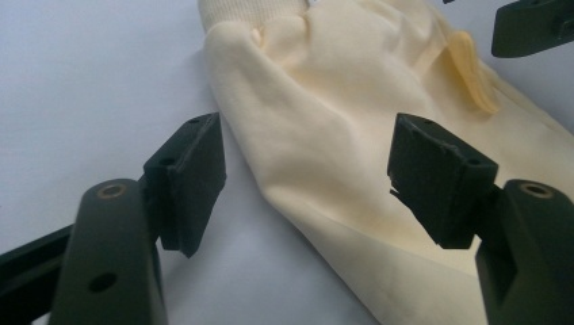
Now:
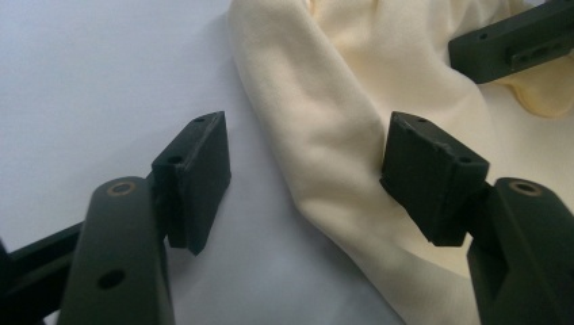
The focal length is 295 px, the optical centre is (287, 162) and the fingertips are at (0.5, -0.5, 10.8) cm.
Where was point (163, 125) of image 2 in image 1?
[150, 137]
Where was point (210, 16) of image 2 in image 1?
[188, 53]
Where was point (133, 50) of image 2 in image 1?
[128, 80]
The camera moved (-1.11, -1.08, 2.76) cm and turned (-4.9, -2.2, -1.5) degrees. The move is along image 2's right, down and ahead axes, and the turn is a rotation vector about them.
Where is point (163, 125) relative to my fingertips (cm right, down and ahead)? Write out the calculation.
In image 1: (150, 137)
Lens distortion: small
With the camera's turn undone = (150, 137) rotated by (4.9, 2.2, 1.5) degrees = (163, 109)
Disparity in y = 109 − 125 = -16 px
Pixels from centre = 109 − 162 = -53 px
Depth = (focal length × move down − pixels from centre × move ahead) ÷ disparity = (295 × (-1.08) − (-53) × 2.76) ÷ (-16) = (-318.6 − (-146.28)) ÷ (-16) = -172.32 ÷ (-16) = 10.8 cm
Right of the camera = (x − centre x) × depth ÷ focal length = (163 − 287) × 10.8 ÷ 295 = -4.5 cm
Down from the camera = (y − centre y) × depth ÷ focal length = (125 − 162) × 10.8 ÷ 295 = -1.4 cm
Offset = (right, down, depth) − fingertips = (-4.5, -1.4, 10.8) − (0.5, -0.5, 10.8) = (-5.0, -0.9, 0.0) cm
Would closing now pinch that exact spot? no
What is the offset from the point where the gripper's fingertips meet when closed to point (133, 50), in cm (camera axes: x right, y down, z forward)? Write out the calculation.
In image 1: (128, 80)
Lens distortion: small
With the camera's turn undone = (128, 80) rotated by (4.9, 2.2, 1.5) degrees = (141, 50)
Disparity in x = 141 − 133 = 8 px, too small to triangulate
Depth ≈ 11.3 cm
Right of the camera = (x − centre x) × depth ÷ focal length = (133 − 287) × 11.3 ÷ 295 = -5.9 cm
Down from the camera = (y − centre y) × depth ÷ focal length = (50 − 162) × 11.3 ÷ 295 = -4.3 cm
Offset = (right, down, depth) − fingertips = (-5.9, -4.3, 11.3) − (0.5, -0.5, 10.8) = (-6.4, -3.8, 0.5) cm
Would closing now pinch that exact spot? no
